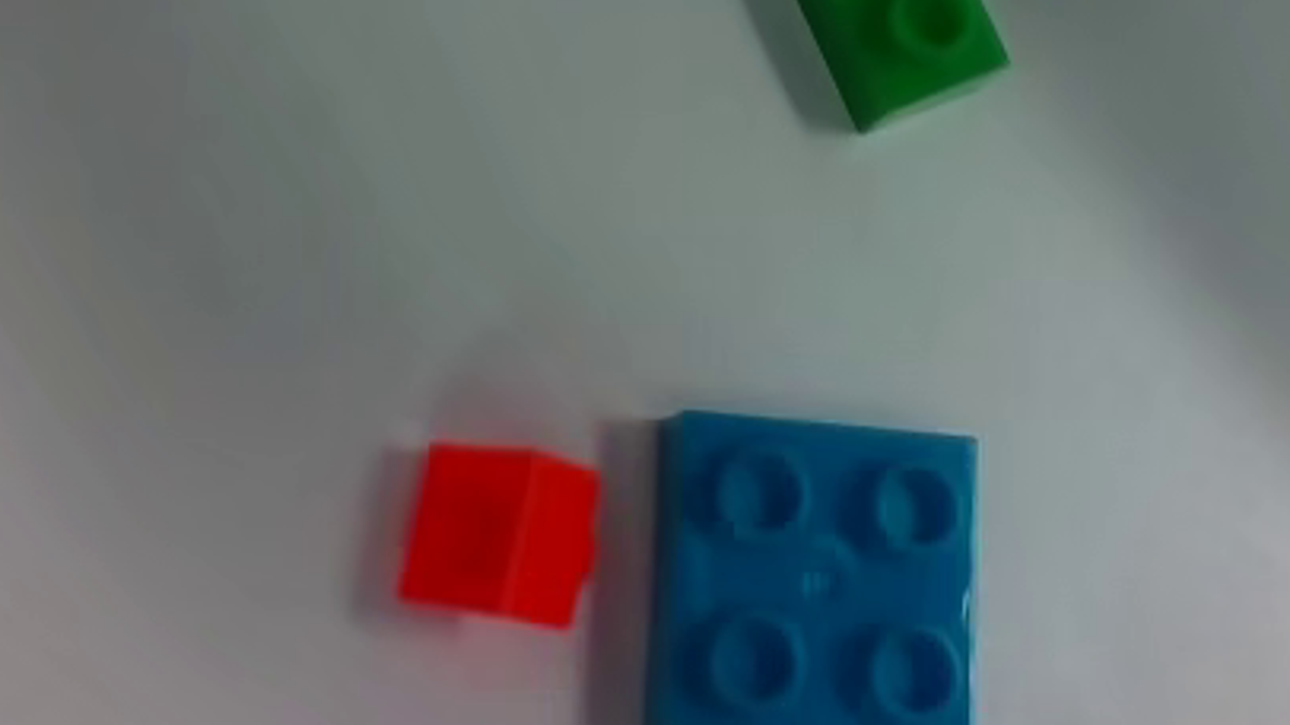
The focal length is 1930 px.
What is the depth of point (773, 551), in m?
0.19
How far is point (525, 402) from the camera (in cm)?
19.7
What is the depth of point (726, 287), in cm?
20.3
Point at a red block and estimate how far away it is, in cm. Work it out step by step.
Position in the image: (500, 545)
Edges: (413, 517), (592, 547)
Size in pixels = sqrt((592 - 413)**2 + (547 - 517)**2) = 181 px
Physical size ~ 1.8 cm
Distance from the camera = focal length * physical size / size in pixels = 1930 * 1.8 / 181 = 19.2 cm
